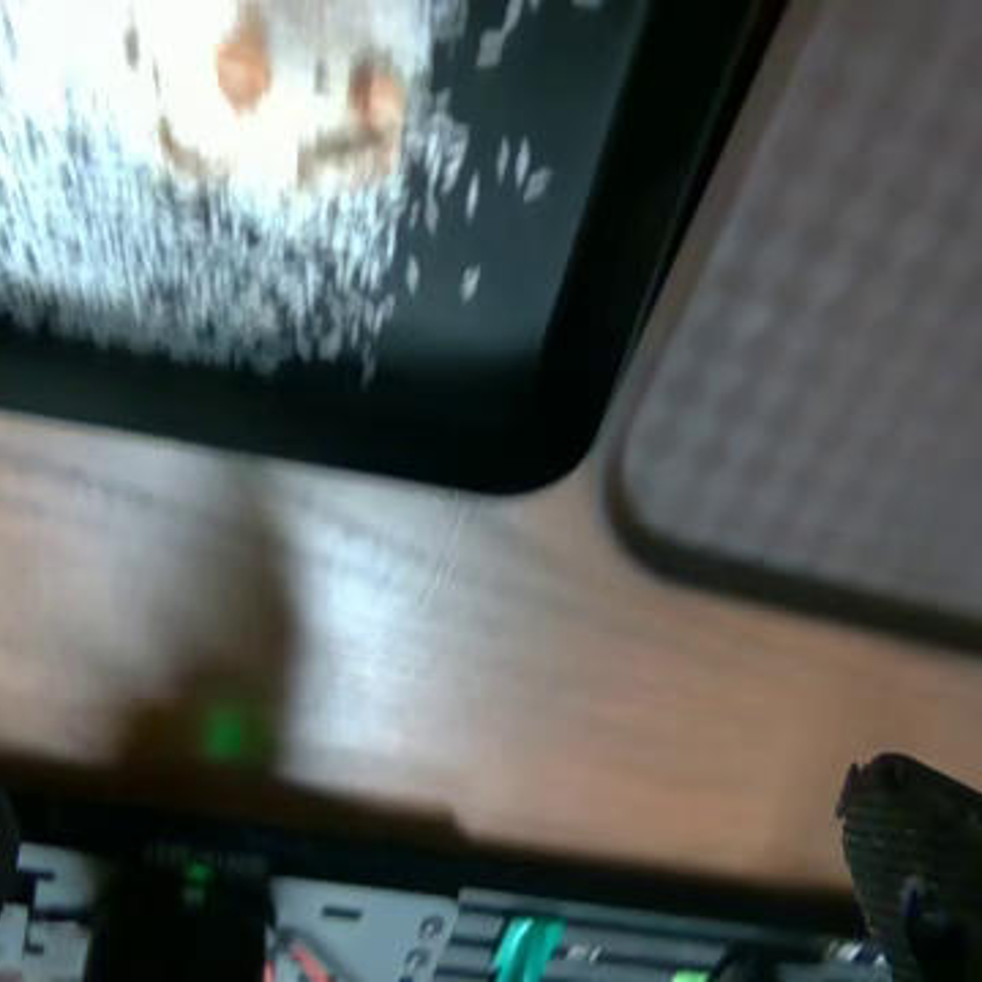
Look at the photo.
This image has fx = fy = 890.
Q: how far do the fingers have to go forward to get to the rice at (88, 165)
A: About 166 millimetres
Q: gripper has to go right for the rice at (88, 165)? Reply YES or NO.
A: NO
